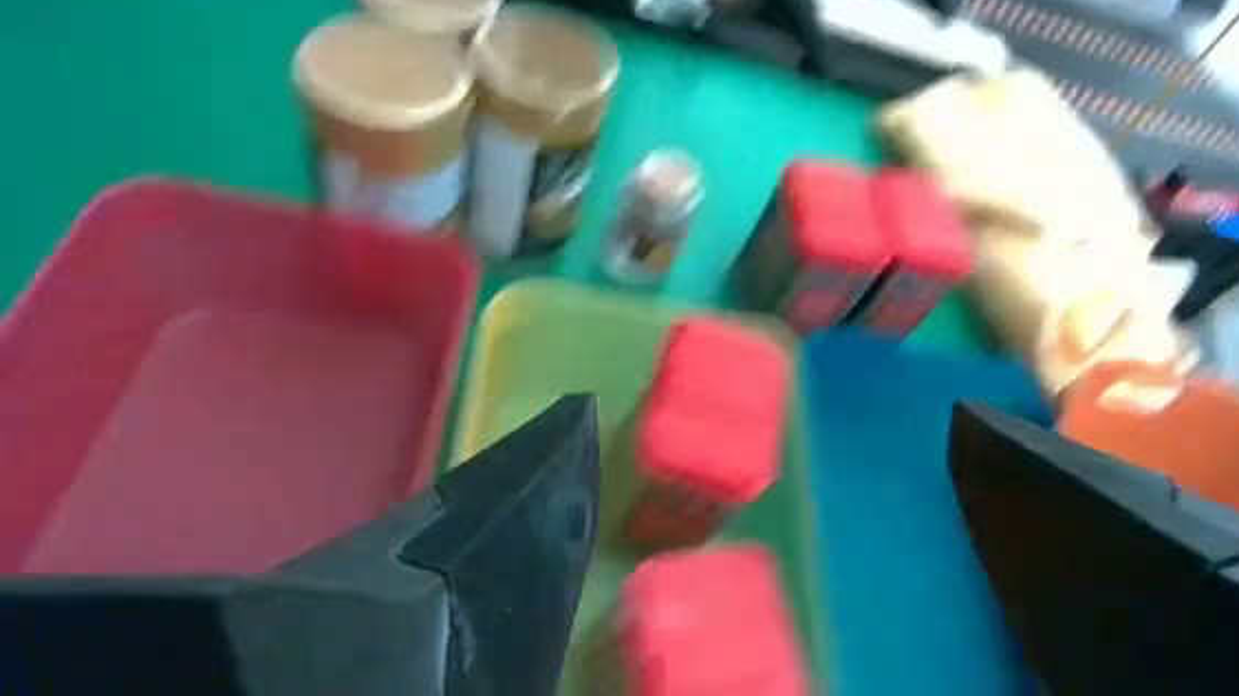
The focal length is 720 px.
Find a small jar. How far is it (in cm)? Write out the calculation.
Position in the image: (655, 201)
Opposite edges: (620, 206), (687, 228)
Size in pixels = √((687 - 620)² + (228 - 206)²) = 71 px
Real size ≈ 3.5 cm
Depth = focal length · real size / size in pixels = 720 · 3.5 / 71 = 35.5 cm
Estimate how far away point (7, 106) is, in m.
0.325
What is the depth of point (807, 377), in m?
0.325
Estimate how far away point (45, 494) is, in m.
0.235
